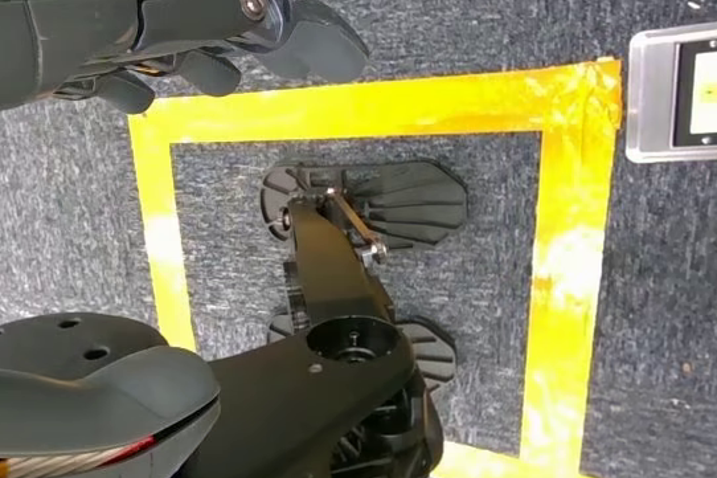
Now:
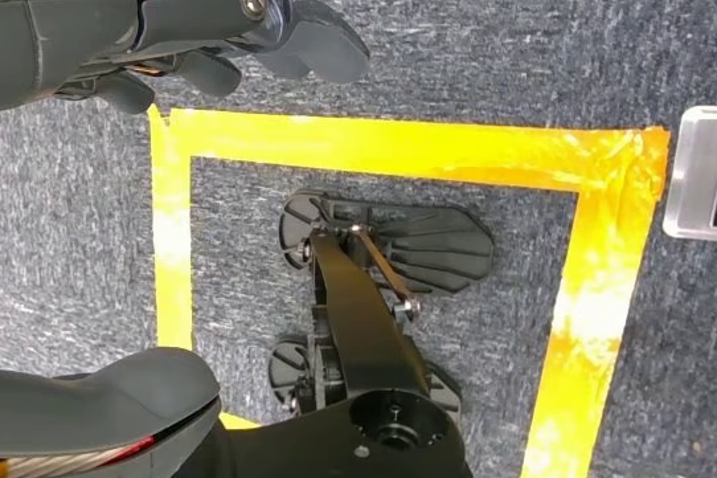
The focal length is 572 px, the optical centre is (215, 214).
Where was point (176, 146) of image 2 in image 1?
[155, 135]
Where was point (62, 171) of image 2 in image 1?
[50, 174]
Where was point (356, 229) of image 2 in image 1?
[330, 192]
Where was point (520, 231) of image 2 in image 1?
[491, 175]
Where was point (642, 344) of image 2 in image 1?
[621, 273]
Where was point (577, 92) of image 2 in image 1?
[527, 32]
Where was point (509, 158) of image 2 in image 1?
[471, 105]
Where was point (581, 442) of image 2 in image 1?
[576, 378]
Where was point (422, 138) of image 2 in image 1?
[386, 97]
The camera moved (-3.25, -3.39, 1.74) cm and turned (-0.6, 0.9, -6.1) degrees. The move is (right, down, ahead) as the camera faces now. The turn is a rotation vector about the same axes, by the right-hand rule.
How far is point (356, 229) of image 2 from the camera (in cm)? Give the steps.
In image 1: (330, 192)
Lens distortion: small
Without the rotation = (330, 192) rotated by (0.6, -0.9, 6.1) degrees = (323, 198)
Disparity in x = 323 - 356 = -33 px
Pixels from centre = 323 - 215 = 108 px
Depth = (focal length * move right - pixels from centre * move ahead) / disparity = (572 * (-3.25) - 108 * 1.74) / (-33) = (-1859 - 187.92) / (-33) = -2046.92 / (-33) = 62.0 cm
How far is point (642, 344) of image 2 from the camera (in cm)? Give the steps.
In image 1: (621, 273)
Lens distortion: small
Without the rotation = (621, 273) rotated by (0.6, -0.9, 6.1) degrees = (599, 308)
Disparity in x = 599 - 642 = -43 px
Pixels from centre = 599 - 215 = 384 px
Depth = (focal length * move right - pixels from centre * move ahead) / disparity = (572 * (-3.25) - 384 * 1.74) / (-43) = (-1859 - 668.16) / (-43) = -2527.16 / (-43) = 58.8 cm
